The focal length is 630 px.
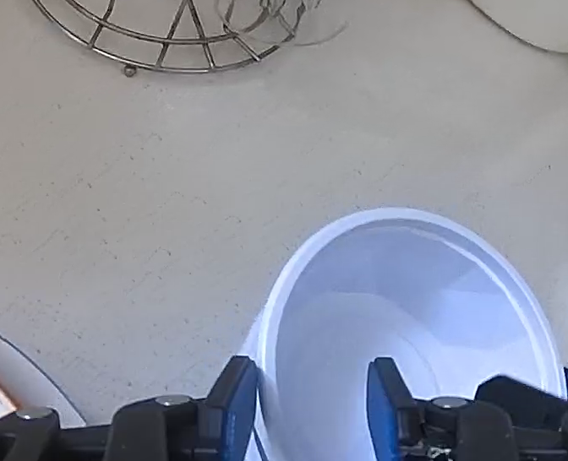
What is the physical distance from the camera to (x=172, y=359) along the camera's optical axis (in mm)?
252

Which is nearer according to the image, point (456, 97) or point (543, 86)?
point (456, 97)

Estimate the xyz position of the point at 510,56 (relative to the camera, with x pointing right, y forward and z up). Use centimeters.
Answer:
(15.8, 41.4, 12.3)

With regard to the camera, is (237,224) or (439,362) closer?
(439,362)

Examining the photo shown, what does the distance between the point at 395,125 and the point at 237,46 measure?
97 millimetres

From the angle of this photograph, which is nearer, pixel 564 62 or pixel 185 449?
pixel 185 449

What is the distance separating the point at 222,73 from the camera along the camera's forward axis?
0.32 m

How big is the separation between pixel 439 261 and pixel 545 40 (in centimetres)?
29.5

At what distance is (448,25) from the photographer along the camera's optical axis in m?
0.40

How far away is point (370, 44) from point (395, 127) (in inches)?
2.28

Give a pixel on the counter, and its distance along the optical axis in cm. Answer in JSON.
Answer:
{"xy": [80, 166], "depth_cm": 26.9}

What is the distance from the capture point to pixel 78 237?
10.13 inches

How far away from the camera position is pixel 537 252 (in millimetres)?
350

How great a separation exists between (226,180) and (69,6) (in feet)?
0.40

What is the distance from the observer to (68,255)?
0.828 ft

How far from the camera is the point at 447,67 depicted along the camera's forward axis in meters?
0.38

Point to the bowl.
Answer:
(401, 337)

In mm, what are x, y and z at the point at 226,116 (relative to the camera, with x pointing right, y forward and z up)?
(-28, 307, 56)

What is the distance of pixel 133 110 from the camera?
0.29m
